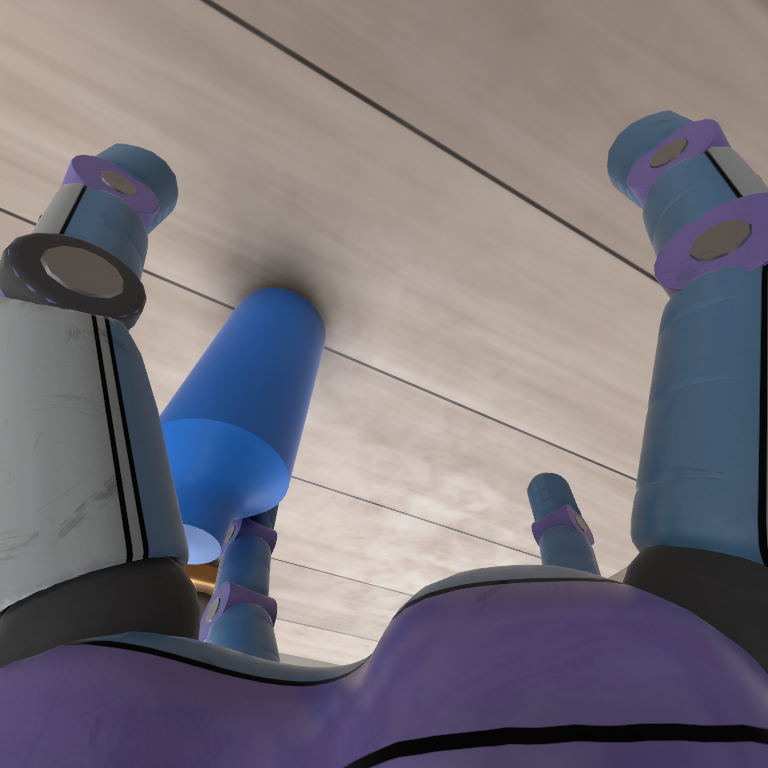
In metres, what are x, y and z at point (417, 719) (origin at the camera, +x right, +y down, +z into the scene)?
(0.002, 0.022, 0.026)

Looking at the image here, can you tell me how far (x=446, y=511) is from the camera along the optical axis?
0.414 metres

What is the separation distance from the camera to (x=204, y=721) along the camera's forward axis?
0.040 m

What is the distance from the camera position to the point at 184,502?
15.0 cm

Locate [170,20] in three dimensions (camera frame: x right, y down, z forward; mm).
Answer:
(-102, -173, 190)

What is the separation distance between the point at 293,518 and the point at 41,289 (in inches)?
15.50

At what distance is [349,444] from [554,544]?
214 mm

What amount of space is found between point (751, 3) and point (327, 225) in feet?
0.748

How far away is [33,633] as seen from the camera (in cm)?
4.3

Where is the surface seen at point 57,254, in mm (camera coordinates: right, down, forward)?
(-59, -23, 72)

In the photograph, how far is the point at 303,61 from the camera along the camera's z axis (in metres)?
0.198

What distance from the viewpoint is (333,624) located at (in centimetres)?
57.5

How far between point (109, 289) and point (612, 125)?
0.828ft

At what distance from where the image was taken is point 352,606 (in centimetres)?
54.1

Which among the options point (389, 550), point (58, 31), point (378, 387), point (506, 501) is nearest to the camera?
point (58, 31)

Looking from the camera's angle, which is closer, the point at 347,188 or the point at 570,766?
the point at 570,766

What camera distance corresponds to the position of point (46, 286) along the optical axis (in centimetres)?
6.7

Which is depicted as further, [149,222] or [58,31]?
[58,31]

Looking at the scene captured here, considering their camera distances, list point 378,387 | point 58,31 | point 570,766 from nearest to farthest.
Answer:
point 570,766 < point 58,31 < point 378,387

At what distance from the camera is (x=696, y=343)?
0.203 feet

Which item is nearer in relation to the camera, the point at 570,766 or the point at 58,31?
the point at 570,766

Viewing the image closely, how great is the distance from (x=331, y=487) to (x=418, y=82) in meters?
0.326

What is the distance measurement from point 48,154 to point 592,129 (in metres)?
0.301
